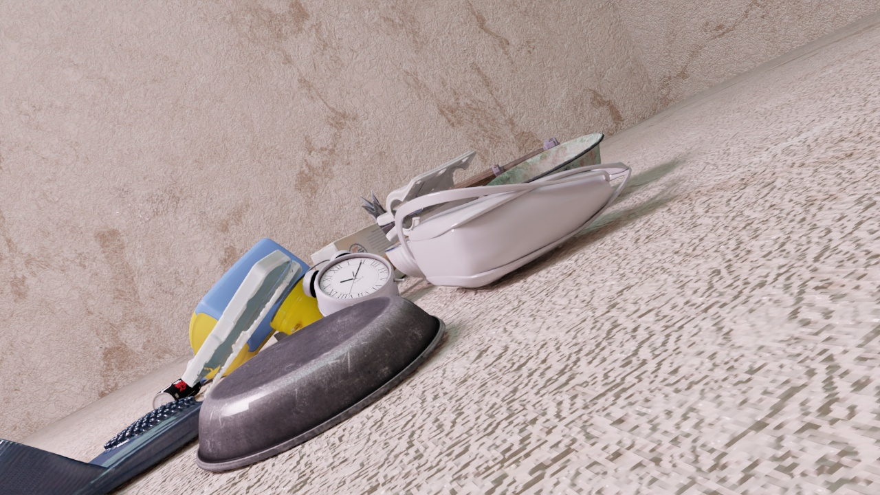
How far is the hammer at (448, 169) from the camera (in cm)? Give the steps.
Edge pixels: (378, 226), (553, 138)
Physical span across the view ≈ 31.3 cm
Apparent span = sqrt((553 - 378)^2 + (226 - 138)^2) = 196 px
Focal length ≈ 630 px
Distance = focal length * physical span / apparent span = 630 * 31.3 / 196 = 100.6 cm
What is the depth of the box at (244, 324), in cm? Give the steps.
Edge pixels: (286, 254), (189, 386)
Physical span across the view ≈ 19.9 cm
Apparent span = sqrt((286 - 189)^2 + (386 - 254)^2) = 164 px
Distance = focal length * physical span / apparent span = 630 * 19.9 / 164 = 76.4 cm
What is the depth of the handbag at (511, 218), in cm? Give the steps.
Edge pixels: (394, 218), (629, 178)
Physical span across the view ≈ 23.1 cm
Apparent span = sqrt((629 - 394)^2 + (218 - 178)^2) = 238 px
Distance = focal length * physical span / apparent span = 630 * 23.1 / 238 = 61.1 cm
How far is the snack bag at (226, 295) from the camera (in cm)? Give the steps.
Edge pixels: (196, 352), (294, 254)
Physical span across the view ≈ 20.5 cm
Apparent span = sqrt((294 - 196)^2 + (352 - 254)^2) = 139 px
Distance = focal length * physical span / apparent span = 630 * 20.5 / 139 = 92.9 cm
